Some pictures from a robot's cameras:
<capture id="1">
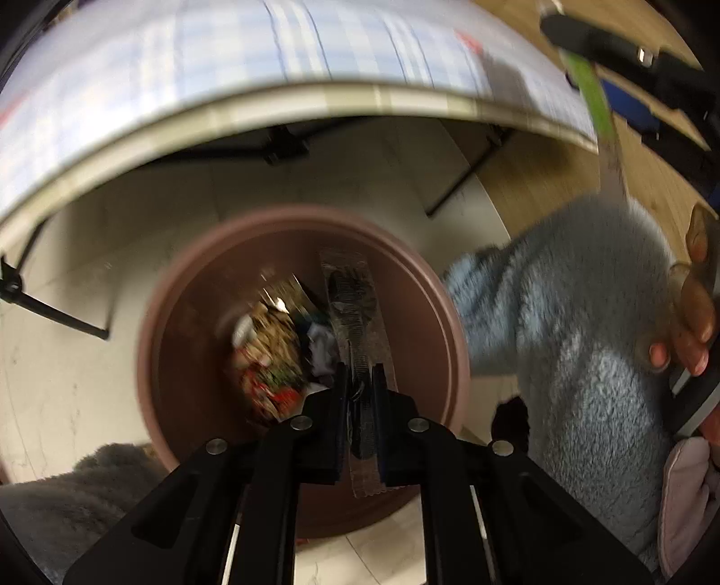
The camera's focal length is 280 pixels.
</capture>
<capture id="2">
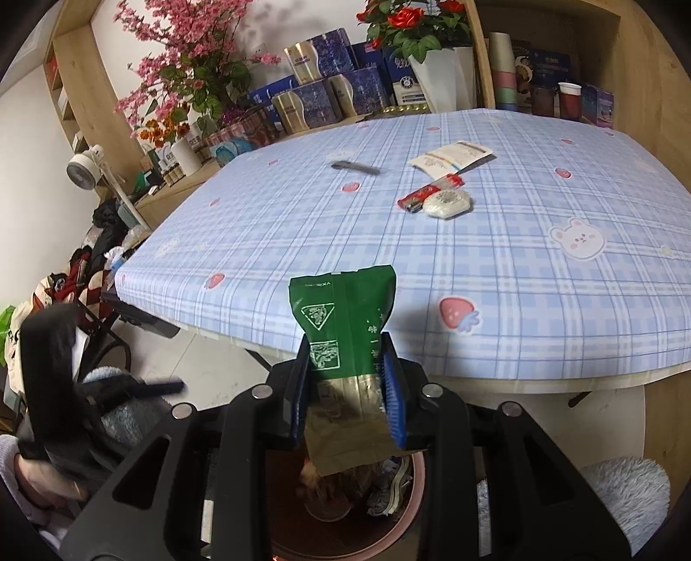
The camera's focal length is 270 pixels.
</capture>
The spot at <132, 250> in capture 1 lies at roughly 44 cm from the camera.
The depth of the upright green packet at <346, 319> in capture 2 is 11 cm.
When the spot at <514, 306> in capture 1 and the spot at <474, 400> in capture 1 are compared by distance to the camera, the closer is the spot at <514, 306> in capture 1.
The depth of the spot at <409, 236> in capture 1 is 66 cm.
